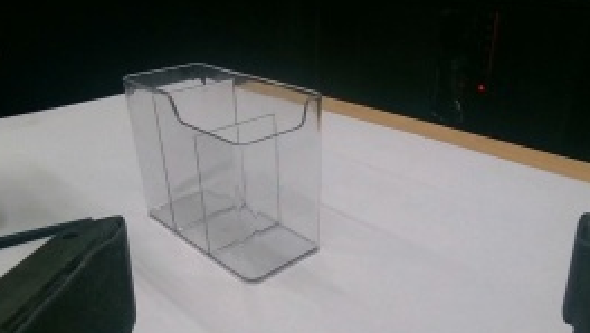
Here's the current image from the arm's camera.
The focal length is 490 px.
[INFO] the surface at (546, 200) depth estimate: 37 centimetres
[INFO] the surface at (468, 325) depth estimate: 25 centimetres
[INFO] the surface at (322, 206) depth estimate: 37 centimetres
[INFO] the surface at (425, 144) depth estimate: 48 centimetres
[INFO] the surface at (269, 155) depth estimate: 26 centimetres
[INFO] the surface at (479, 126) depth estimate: 212 centimetres
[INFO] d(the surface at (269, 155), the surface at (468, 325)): 14 centimetres
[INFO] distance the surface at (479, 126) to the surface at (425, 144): 178 centimetres
